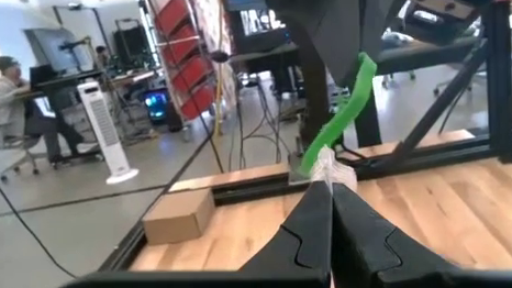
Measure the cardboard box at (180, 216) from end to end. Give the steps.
Actual size: about 12.8 cm
Edge pixels: (142, 221), (212, 212)
Size in pixels = sqrt((212 - 142)^2 + (221 - 212)^2) = 71 px
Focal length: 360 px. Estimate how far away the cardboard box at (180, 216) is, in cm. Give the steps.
Depth = focal length * actual size / size in pixels = 360 * 12.8 / 71 = 64.9 cm
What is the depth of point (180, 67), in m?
3.75
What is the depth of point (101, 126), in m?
3.17
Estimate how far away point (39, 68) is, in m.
3.78
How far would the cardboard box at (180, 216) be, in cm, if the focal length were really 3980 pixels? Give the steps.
Depth = focal length * actual size / size in pixels = 3980 * 12.8 / 71 = 717.5 cm
